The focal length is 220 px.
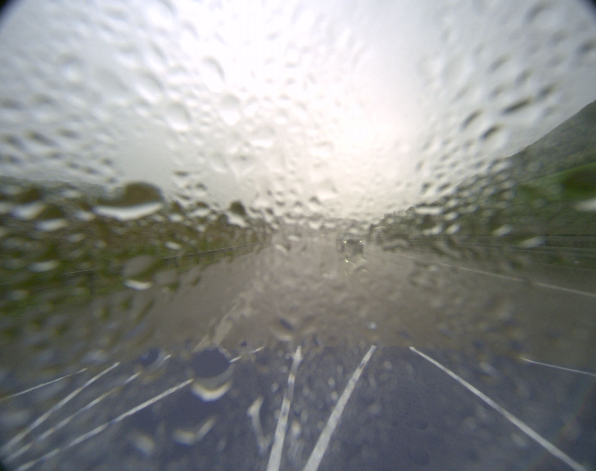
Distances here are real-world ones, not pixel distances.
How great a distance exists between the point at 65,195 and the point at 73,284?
20.2m

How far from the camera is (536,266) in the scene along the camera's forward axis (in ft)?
30.3

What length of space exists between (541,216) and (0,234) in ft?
169

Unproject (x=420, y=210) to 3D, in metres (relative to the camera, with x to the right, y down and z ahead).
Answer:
(40.80, -8.47, 72.84)

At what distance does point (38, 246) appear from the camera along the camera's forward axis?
9.41 meters

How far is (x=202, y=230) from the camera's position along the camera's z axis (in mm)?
26942

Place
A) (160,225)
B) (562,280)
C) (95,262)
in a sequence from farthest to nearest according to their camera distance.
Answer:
(160,225) → (95,262) → (562,280)

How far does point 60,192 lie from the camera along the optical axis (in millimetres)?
19158

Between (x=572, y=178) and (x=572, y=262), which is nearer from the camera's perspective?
(x=572, y=262)

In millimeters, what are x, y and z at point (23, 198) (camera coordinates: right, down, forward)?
(-15706, -2120, 12706)

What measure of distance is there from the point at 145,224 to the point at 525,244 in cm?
2645

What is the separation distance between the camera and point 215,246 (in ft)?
75.7

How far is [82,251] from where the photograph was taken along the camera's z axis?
418 inches

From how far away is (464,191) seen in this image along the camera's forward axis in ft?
192

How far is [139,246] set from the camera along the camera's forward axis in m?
14.2

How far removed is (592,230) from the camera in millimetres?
24241

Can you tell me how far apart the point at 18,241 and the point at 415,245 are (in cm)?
2489

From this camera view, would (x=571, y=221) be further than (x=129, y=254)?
Yes

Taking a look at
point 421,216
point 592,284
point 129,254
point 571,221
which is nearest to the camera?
point 592,284

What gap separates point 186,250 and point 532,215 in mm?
46357

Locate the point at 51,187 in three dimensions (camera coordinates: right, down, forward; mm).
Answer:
(-21126, -4049, 18975)

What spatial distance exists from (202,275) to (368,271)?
7188 millimetres

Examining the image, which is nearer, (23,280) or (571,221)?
(23,280)
